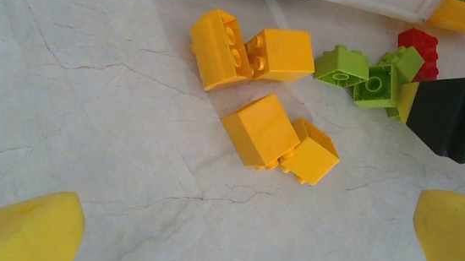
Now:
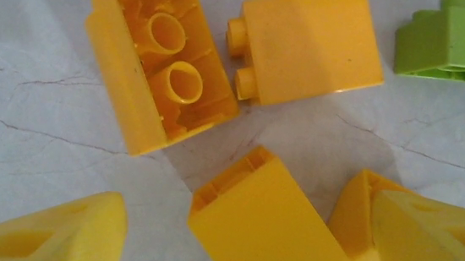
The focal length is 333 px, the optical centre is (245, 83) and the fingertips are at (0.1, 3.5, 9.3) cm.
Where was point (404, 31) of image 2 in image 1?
[318, 59]
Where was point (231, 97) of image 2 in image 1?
[250, 70]
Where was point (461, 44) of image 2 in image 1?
[342, 62]
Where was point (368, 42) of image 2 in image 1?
[309, 54]
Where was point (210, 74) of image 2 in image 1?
[242, 58]
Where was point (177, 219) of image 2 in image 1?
[212, 131]
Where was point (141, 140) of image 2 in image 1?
[222, 75]
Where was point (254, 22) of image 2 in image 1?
[268, 37]
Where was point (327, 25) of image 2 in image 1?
[295, 44]
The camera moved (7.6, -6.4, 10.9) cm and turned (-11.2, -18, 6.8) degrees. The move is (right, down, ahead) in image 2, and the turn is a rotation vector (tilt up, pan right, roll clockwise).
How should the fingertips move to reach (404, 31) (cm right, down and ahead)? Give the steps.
Same point in image 1: (318, 59)
Lens distortion: small
Without the rotation = (318, 59) rotated by (11.2, 18, -6.8) degrees = (437, -34)
Shift in y = -34 − 31 = -65 px
Pixels from centre = -34 − 83 = -117 px
Depth = (focal length × move down − pixels from centre × move ahead) / shift = (333 × (-6.4) − (-117) × 10.9) / (-65) = (-2131.2 − (-1275.3)) / (-65) = -855.9 / (-65) = 13.2 cm
Right of the camera = (x − centre x) × depth / focal length = (404 − 245) × 13.2 / 333 = 6.3 cm
Down from the camera = (y − centre y) × depth / focal length = (31 − 83) × 13.2 / 333 = -2.1 cm
Offset = (right, down, depth) − fingertips = (6.3, -2.1, 13.2) − (0.1, 3.5, 9.3) = (6.2, -5.6, 3.9) cm
If I closed now, would that point be between the fingertips? no
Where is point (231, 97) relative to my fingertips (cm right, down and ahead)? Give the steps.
Same point in image 1: (250, 70)
Lens distortion: small
Without the rotation = (250, 70) rotated by (11.2, 18, -6.8) degrees = (355, -7)
Shift in x = 355 − 231 = 124 px
Pixels from centre = 355 − 245 = 110 px
Depth = (focal length × move right − pixels from centre × move ahead) / shift = (333 × 7.6 − 110 × 10.9) / 124 = (2530.8 − 1199) / 124 = 1331.8 / 124 = 10.7 cm
Right of the camera = (x − centre x) × depth / focal length = (231 − 245) × 10.7 / 333 = -0.4 cm
Down from the camera = (y − centre y) × depth / focal length = (97 − 83) × 10.7 / 333 = 0.4 cm
Offset = (right, down, depth) − fingertips = (-0.4, 0.4, 10.7) − (0.1, 3.5, 9.3) = (-0.5, -3.1, 1.4) cm
If I closed now, would that point be between the fingertips? no
